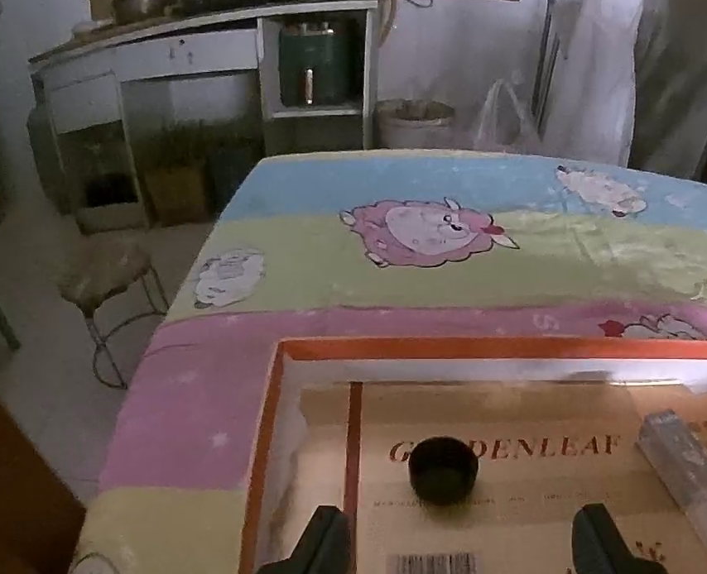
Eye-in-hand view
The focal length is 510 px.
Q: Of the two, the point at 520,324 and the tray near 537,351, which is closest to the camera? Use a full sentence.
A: When the point at 520,324 and the tray near 537,351 are compared by distance to the camera, the closer is the tray near 537,351.
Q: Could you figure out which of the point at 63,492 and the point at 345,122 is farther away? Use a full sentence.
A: Of the point at 63,492 and the point at 345,122, the camera is farther from the point at 345,122.
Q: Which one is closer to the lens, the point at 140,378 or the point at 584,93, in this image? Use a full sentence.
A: Of the two, the point at 140,378 and the point at 584,93, the one nearest the camera is the point at 140,378.
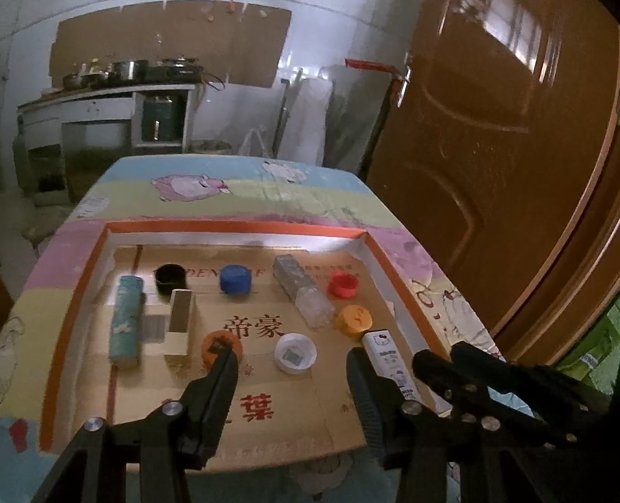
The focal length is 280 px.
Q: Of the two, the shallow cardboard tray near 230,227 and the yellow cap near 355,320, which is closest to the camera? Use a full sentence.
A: When the shallow cardboard tray near 230,227 and the yellow cap near 355,320 are compared by distance to the camera, the closer is the yellow cap.
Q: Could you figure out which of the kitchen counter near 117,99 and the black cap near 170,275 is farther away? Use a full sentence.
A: Of the kitchen counter near 117,99 and the black cap near 170,275, the camera is farther from the kitchen counter.
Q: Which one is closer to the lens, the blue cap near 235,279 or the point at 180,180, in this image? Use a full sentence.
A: Of the two, the blue cap near 235,279 and the point at 180,180, the one nearest the camera is the blue cap near 235,279.
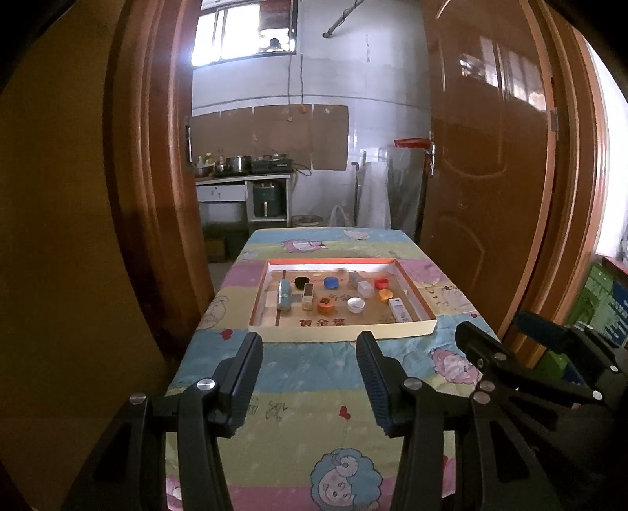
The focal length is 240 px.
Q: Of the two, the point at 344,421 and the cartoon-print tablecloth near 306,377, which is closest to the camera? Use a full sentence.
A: When the point at 344,421 and the cartoon-print tablecloth near 306,377 are compared by distance to the camera, the closer is the point at 344,421.
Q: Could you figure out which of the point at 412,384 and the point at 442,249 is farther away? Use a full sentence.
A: Of the point at 412,384 and the point at 442,249, the camera is farther from the point at 442,249.
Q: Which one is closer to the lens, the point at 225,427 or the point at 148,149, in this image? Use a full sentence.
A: Of the two, the point at 225,427 and the point at 148,149, the one nearest the camera is the point at 225,427.
